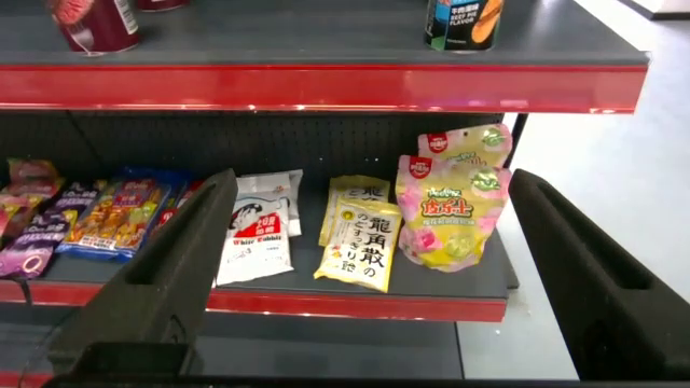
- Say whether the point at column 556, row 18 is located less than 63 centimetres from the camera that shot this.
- Yes
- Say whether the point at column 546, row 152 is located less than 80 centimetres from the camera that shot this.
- No
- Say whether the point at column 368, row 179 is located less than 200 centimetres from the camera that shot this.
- Yes
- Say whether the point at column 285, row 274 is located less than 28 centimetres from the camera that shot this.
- No
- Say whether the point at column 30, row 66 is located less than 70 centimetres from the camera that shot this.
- Yes
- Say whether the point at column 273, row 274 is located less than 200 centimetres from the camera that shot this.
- Yes
